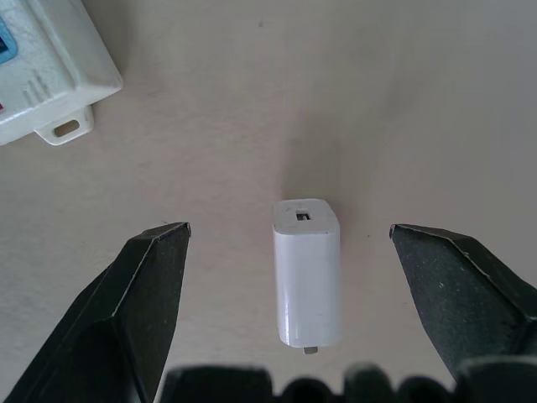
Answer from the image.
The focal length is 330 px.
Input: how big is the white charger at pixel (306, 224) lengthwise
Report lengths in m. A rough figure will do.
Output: 0.06 m.
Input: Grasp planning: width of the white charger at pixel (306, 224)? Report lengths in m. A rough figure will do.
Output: 0.02 m.
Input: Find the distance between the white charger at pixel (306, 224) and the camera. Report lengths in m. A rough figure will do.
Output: 0.12 m.
